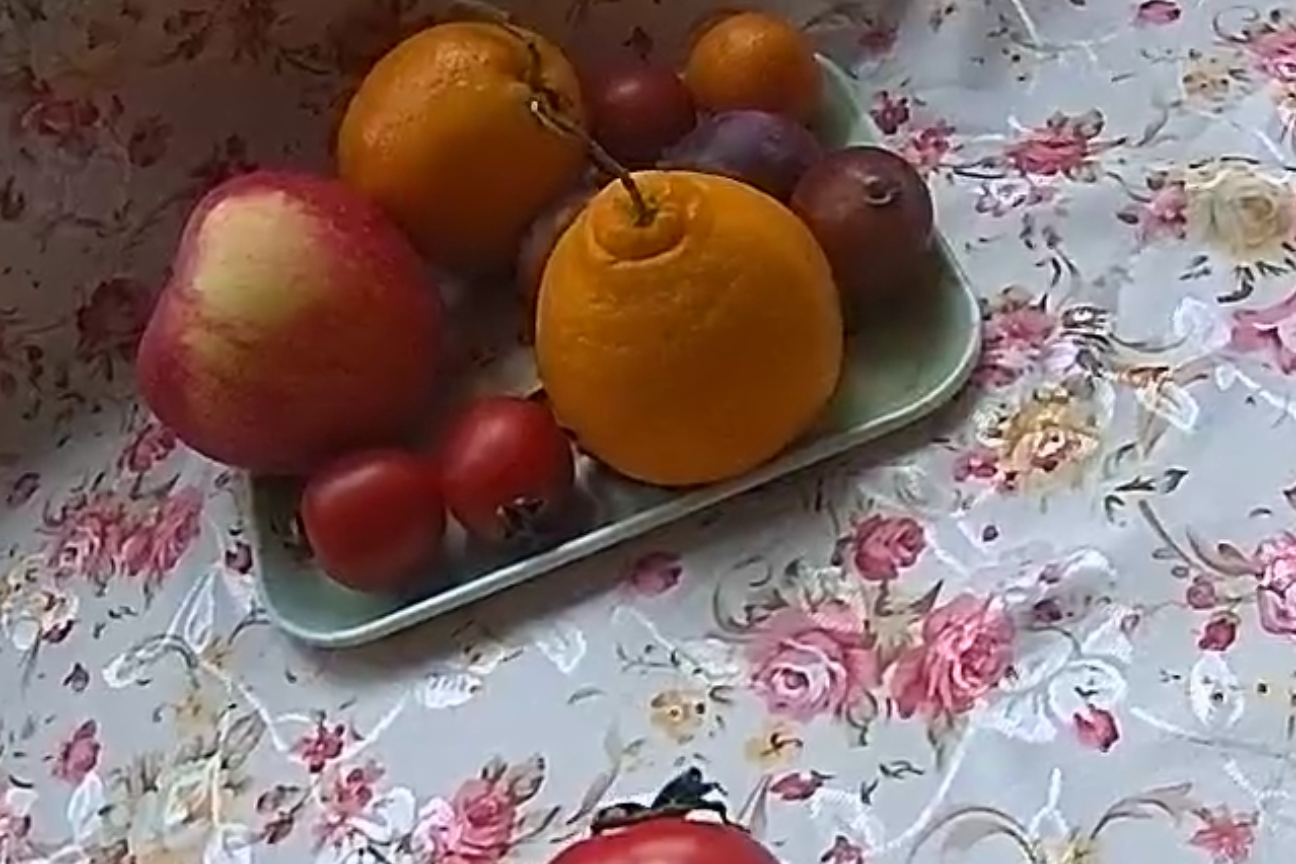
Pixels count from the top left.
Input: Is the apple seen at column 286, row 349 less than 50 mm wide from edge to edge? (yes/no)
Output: no
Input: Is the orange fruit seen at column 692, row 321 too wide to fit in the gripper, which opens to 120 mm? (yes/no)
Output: no
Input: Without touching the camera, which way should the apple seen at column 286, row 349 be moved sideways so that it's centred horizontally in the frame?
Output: right
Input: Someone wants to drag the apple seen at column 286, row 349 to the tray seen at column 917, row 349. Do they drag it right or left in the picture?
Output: right
